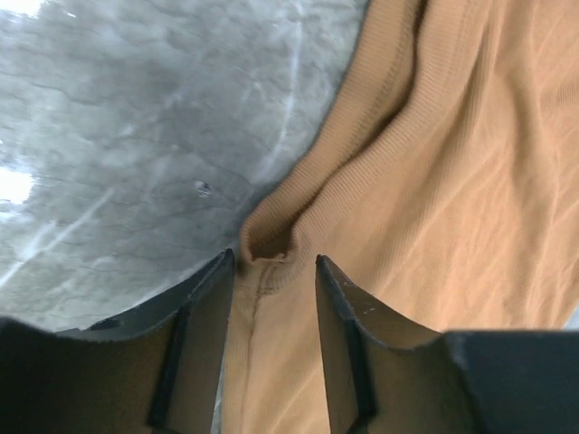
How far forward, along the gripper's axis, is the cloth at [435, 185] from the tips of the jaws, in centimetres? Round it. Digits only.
6
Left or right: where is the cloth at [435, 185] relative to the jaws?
right
